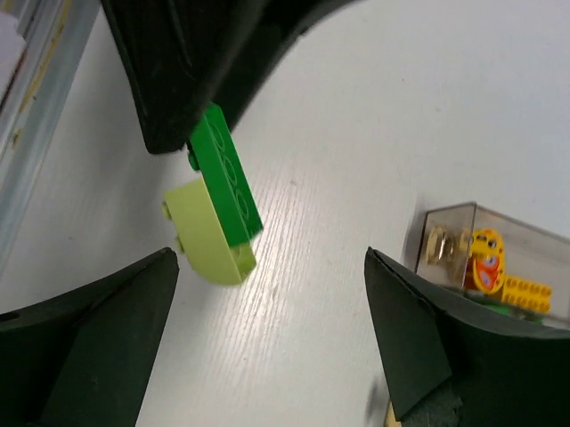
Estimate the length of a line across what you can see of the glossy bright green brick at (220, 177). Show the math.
Real size ≈ 5.3 cm
Endpoints: (200, 120), (243, 242)
Apparent size = √((243 - 200)² + (242 - 120)²) = 129 px
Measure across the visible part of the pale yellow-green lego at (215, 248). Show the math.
Real size ≈ 4.8 cm
Endpoints: (172, 188), (240, 283)
Apparent size = √((240 - 172)² + (283 - 188)²) = 117 px
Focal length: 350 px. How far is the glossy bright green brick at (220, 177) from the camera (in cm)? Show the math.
Depth = focal length × real size / apparent size = 350 × 5.3 / 129 = 14.4 cm
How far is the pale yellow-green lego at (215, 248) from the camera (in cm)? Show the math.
Depth = focal length × real size / apparent size = 350 × 4.8 / 117 = 14.4 cm
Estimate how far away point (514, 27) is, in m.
0.431
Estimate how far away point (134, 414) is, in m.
0.109
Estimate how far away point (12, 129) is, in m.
0.272
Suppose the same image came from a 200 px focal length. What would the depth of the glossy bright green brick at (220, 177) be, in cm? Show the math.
Depth = focal length × real size / apparent size = 200 × 5.3 / 129 = 8.2 cm
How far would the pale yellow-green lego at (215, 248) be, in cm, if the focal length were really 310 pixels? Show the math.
Depth = focal length × real size / apparent size = 310 × 4.8 / 117 = 12.7 cm
